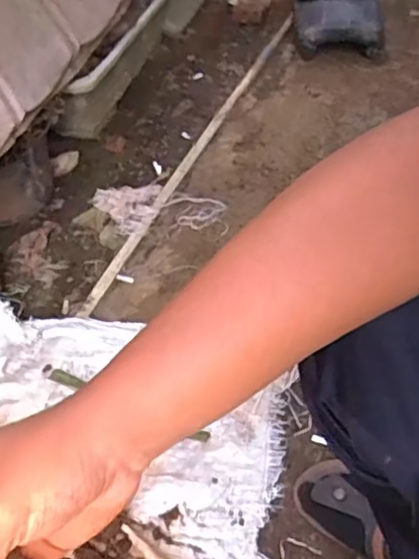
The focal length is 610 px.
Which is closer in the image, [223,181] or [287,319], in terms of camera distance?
[287,319]

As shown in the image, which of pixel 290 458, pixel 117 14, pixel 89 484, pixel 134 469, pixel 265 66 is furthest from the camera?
pixel 265 66

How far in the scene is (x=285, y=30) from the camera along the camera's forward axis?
1.49 m

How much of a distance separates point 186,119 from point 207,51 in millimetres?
268

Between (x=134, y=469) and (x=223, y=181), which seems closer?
(x=134, y=469)

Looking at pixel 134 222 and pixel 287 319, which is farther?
pixel 134 222

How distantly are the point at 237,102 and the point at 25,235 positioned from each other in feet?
1.83

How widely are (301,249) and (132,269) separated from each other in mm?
818

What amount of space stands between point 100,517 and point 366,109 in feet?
3.73

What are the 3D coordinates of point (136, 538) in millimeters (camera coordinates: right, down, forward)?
(-90, 318, 746)

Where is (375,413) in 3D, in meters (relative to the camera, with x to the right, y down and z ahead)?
(0.106, 0.085, 0.385)

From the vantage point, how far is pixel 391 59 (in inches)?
55.43

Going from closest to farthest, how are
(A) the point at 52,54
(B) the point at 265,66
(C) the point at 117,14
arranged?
(A) the point at 52,54 → (C) the point at 117,14 → (B) the point at 265,66

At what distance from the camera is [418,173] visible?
304mm

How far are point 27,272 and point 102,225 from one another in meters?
0.16

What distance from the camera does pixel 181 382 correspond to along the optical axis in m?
0.30

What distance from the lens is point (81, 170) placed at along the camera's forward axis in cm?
122.6

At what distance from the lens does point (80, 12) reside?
1038 millimetres

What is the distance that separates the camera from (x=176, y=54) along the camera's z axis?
1.48m

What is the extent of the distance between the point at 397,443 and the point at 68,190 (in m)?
0.95

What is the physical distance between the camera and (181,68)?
1443mm

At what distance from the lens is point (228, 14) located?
1.60 m

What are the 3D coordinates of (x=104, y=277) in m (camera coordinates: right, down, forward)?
(-0.181, -0.004, 1.055)
